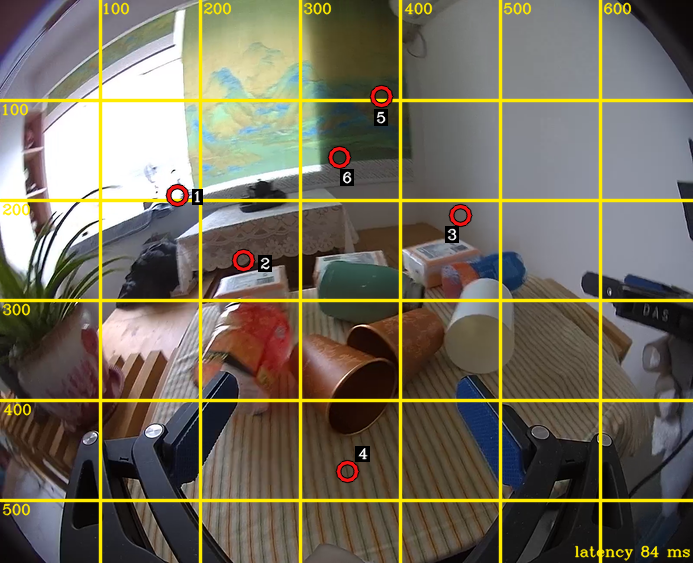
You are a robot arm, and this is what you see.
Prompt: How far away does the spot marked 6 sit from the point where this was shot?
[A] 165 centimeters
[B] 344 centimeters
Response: [A] 165 centimeters

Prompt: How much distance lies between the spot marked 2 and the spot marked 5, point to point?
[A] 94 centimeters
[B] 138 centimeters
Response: [B] 138 centimeters

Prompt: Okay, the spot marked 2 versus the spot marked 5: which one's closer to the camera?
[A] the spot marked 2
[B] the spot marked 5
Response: [A] the spot marked 2

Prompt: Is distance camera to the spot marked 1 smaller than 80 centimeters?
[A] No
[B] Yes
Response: [A] No

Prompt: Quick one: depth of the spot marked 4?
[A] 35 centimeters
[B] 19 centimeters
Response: [B] 19 centimeters

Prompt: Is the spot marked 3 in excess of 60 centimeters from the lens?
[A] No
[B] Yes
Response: [B] Yes

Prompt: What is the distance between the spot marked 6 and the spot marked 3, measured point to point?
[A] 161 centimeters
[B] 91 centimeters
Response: [B] 91 centimeters

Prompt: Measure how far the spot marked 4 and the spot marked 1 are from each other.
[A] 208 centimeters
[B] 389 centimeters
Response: [A] 208 centimeters

